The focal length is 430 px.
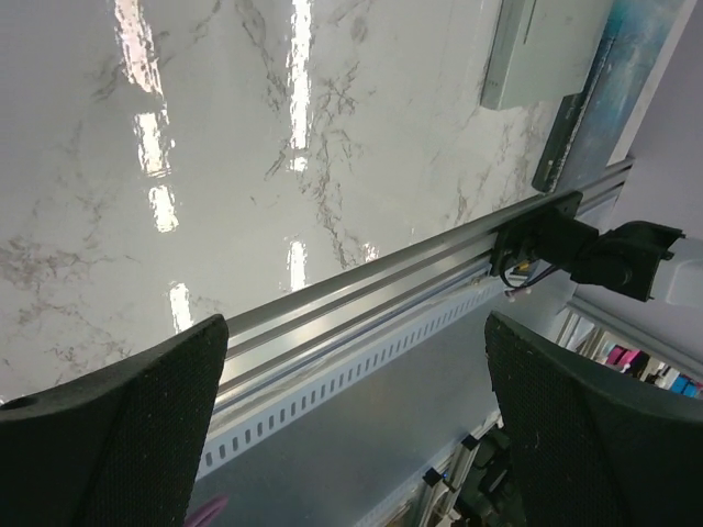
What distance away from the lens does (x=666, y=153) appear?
681 millimetres

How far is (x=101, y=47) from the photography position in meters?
0.164

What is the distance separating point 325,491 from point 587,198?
0.547 metres

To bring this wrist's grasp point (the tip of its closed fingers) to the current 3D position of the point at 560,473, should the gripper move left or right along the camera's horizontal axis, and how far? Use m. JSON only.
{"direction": "right", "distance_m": 0.045}

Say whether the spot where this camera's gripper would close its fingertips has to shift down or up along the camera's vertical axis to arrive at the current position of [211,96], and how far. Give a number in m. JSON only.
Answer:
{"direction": "up", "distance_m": 0.098}

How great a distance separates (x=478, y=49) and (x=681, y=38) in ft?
1.673

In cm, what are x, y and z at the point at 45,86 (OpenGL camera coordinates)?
(-11.6, 6.7, -15.9)

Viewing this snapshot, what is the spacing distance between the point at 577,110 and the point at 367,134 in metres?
0.277

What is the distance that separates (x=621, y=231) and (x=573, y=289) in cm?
40.8

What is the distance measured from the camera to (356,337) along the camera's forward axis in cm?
38.2

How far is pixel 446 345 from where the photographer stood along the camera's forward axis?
53.9 cm

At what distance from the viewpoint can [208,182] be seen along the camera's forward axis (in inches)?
8.74

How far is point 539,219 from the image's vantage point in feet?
1.710

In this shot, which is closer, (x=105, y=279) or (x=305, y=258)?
(x=105, y=279)

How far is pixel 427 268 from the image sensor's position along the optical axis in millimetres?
417

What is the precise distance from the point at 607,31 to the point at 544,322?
0.540 metres

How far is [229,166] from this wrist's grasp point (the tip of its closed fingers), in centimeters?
12.3

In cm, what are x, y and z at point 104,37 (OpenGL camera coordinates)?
(-9.7, 8.7, -16.4)

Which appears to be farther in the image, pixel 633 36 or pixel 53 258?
pixel 633 36

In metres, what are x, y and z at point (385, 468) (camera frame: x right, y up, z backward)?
(0.038, -0.287, -0.604)

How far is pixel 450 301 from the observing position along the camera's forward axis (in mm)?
481

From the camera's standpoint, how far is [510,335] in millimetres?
120

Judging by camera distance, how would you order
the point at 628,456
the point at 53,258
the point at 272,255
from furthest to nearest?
the point at 272,255 → the point at 53,258 → the point at 628,456

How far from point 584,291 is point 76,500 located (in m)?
0.921

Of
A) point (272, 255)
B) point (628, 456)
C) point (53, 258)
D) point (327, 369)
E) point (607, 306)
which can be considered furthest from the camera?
point (607, 306)

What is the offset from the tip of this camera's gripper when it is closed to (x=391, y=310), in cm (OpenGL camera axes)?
(3.3, -2.4, -25.8)
